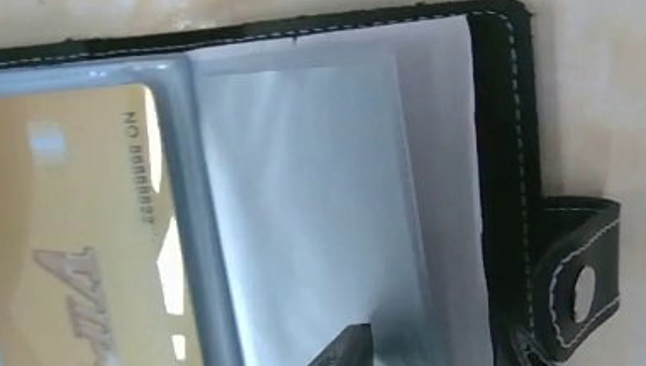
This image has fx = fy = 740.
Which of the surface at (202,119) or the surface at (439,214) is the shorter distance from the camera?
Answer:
the surface at (439,214)
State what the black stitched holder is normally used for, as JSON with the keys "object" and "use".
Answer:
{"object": "card holder", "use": "storing and carrying cards"}
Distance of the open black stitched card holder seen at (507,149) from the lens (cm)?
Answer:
14.4 centimetres
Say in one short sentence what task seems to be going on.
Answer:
A gripper seems to be handling cards in an open card holder.
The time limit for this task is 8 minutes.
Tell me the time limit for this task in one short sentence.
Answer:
The time limit for this task is 8 minutes.
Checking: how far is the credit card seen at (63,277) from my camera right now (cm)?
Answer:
18.3 centimetres
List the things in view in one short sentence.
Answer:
In view are an open black card holder with white stitching and a snap strap, a gold VIP card, clear plastic sleeves, a dark gripper tip and a pale surface.
